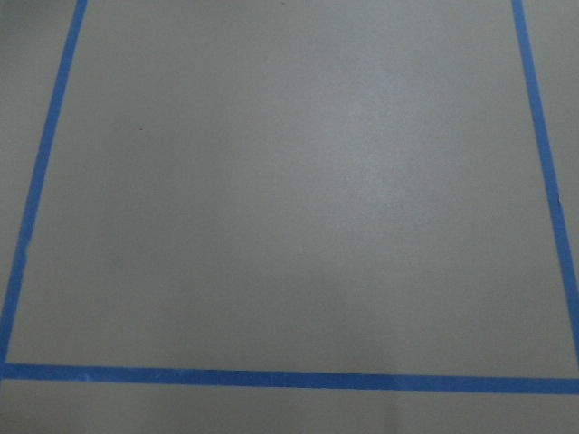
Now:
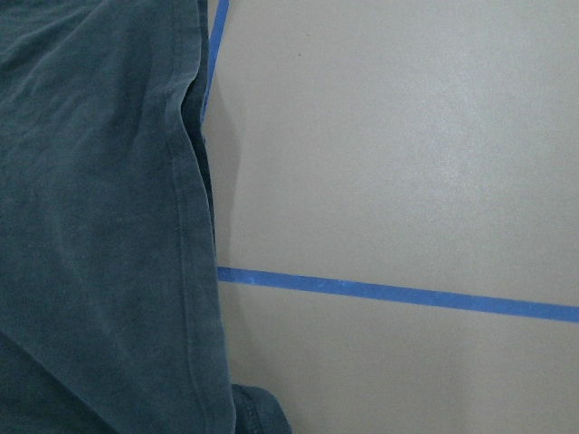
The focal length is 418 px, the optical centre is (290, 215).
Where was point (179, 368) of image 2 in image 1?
out of view
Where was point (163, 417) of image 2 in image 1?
out of view
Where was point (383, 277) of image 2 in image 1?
[219, 361]
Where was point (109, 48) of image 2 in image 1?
out of view
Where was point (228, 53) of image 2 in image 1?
[67, 129]
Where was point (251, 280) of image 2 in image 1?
[86, 378]
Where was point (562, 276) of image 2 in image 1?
[386, 345]
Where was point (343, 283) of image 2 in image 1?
[179, 372]
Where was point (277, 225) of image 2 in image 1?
[113, 315]
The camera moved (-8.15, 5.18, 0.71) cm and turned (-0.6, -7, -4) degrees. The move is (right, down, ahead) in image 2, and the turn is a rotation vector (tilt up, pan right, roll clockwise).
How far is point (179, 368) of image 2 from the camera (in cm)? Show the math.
In image 1: out of view, so can't triangulate
Depth ≈ 26.6 cm
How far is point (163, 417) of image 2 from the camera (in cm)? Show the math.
In image 1: out of view, so can't triangulate
Depth ≈ 25.8 cm
